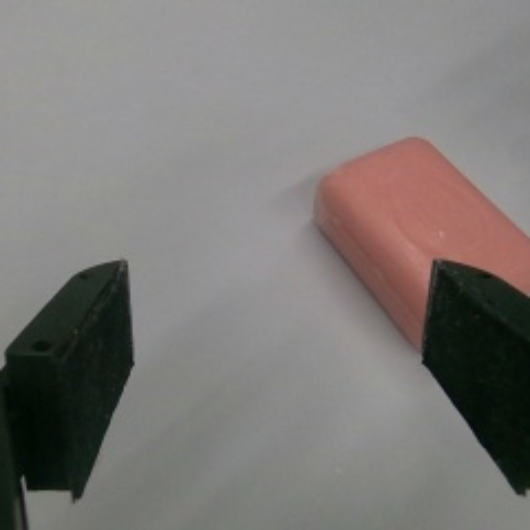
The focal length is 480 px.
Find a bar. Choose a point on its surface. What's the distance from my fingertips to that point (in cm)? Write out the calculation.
Where the fingertips would meet: pixel (270, 297), depth ≈ 11.4 cm
Bar: pixel (431, 232), depth ≈ 16.6 cm
Ahead = object depth − fingertip depth = 16.6 − 11.4 = 5.2 cm
Right of the fingertips ≈ 6.0 cm
Down from the fingertips ≈ -1.9 cm
Straight-line distance = √(ahead² + right² + down²) = √(5.2² + 6.0² + (-1.9)²) = 8.2 cm
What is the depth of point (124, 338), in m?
0.096
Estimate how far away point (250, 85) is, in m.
0.245
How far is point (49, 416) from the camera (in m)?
0.069
